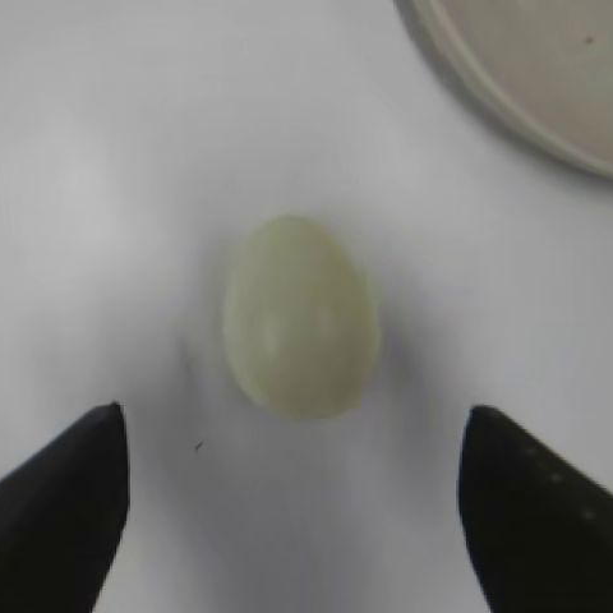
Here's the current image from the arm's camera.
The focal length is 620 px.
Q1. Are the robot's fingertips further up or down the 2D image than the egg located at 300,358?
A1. The robot's fingertips are further down in the 2D image.

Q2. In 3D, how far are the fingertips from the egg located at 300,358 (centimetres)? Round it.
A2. Close to 5 cm.

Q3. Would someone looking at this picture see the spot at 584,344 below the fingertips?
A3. No.

